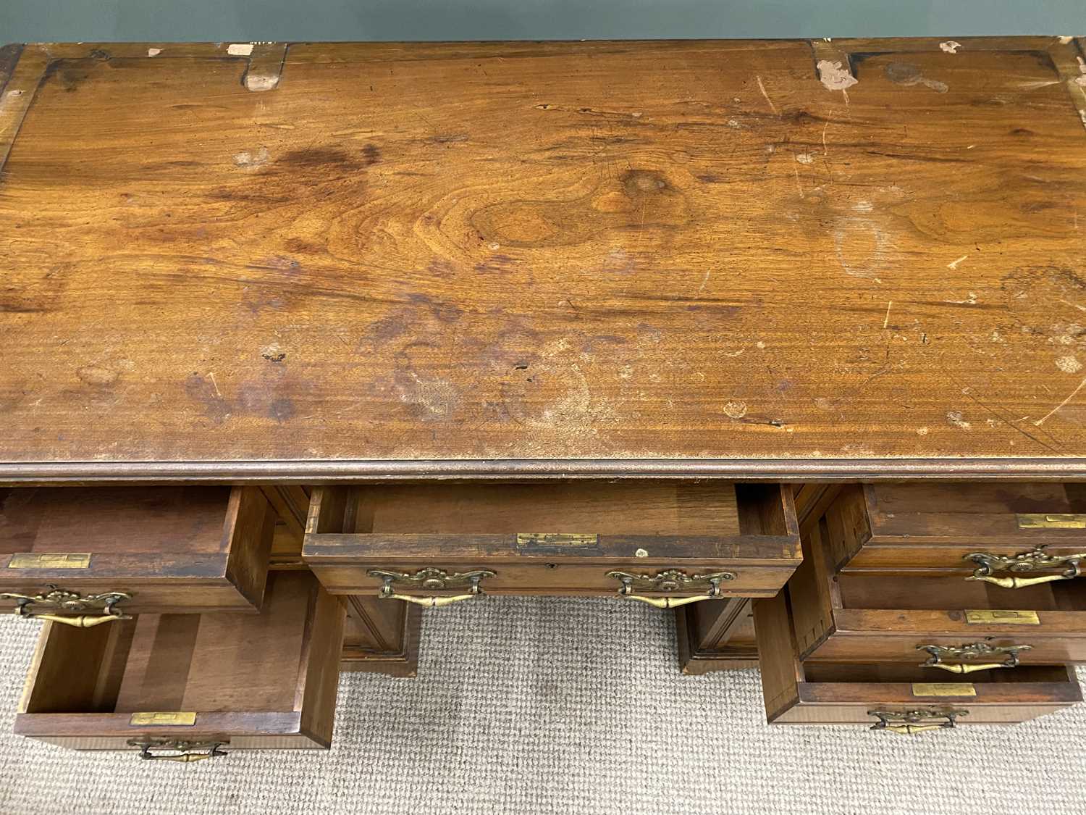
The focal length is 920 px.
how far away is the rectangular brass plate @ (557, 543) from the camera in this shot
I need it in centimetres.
93.7 centimetres
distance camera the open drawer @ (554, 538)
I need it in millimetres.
941 millimetres
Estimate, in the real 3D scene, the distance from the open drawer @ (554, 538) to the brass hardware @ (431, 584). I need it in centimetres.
16.1 centimetres
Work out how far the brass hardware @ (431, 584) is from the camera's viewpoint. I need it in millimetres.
1006 millimetres
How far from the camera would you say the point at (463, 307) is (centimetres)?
98.7 centimetres
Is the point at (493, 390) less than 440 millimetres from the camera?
no
